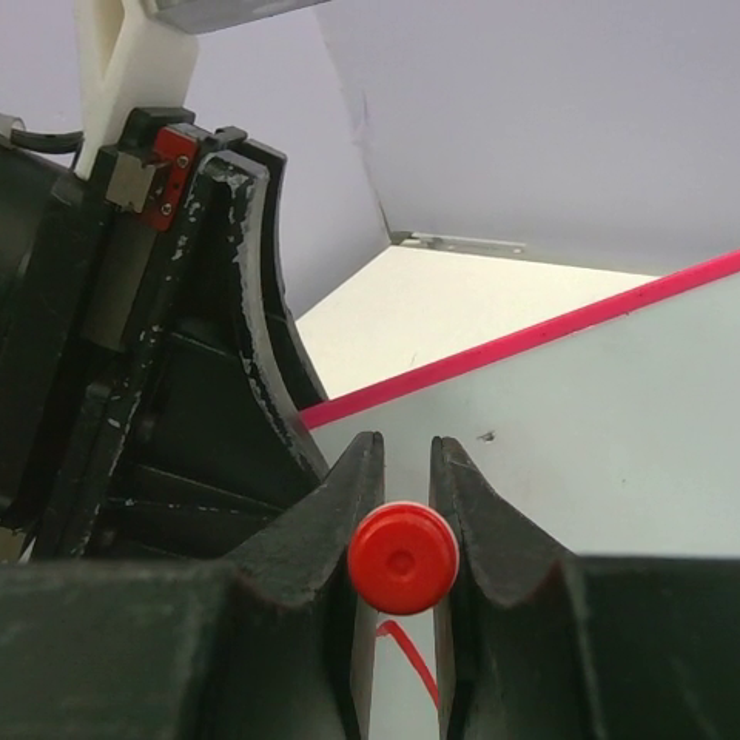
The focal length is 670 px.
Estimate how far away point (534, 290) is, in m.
0.70
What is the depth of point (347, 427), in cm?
18.5
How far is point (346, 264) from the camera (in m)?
0.89
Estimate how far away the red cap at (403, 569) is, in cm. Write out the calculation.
Physical size: about 1.3 cm
Edge pixels: (403, 503), (403, 614)
Size in the image = 614 - 503 = 111 px
Depth = focal length * physical size / size in the image = 670 * 1.3 / 111 = 7.8 cm
